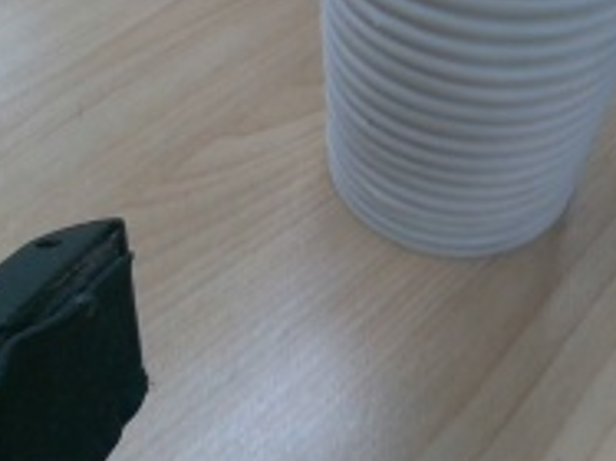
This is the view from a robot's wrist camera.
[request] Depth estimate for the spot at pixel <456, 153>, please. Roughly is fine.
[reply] 6in, roughly.
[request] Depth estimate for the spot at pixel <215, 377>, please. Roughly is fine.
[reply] 7in, roughly.
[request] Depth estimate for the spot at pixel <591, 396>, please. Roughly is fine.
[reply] 7in, roughly.
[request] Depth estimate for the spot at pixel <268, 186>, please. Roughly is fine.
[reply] 8in, roughly.
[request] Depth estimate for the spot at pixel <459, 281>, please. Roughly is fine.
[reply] 7in, roughly.
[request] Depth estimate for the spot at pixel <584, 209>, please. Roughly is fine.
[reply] 8in, roughly.
